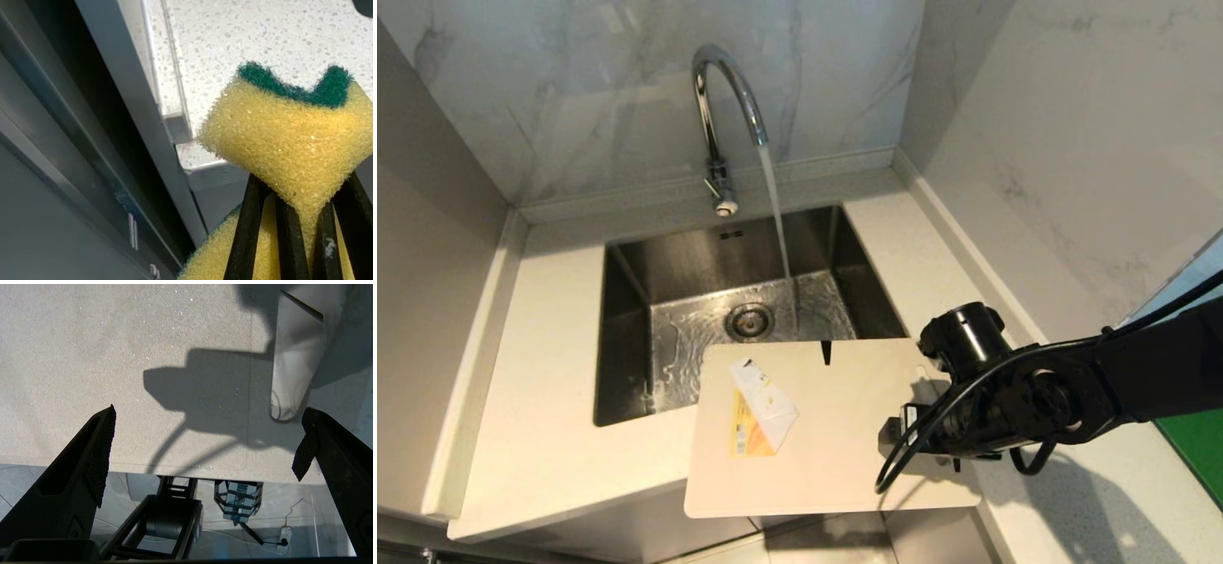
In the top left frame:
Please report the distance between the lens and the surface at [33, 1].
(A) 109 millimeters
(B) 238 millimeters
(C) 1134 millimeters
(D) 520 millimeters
B
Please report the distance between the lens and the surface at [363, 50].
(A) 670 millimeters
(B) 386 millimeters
B
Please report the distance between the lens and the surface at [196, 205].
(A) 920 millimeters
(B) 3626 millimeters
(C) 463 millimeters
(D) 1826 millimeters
C
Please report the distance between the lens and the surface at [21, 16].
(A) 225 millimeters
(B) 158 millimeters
A
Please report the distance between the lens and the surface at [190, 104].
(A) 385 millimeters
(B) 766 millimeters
A
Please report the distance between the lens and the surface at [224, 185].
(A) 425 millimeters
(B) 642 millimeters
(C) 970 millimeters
A
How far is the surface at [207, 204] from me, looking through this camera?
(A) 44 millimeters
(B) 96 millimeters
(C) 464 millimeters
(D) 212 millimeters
C
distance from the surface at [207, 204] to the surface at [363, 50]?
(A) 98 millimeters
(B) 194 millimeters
B
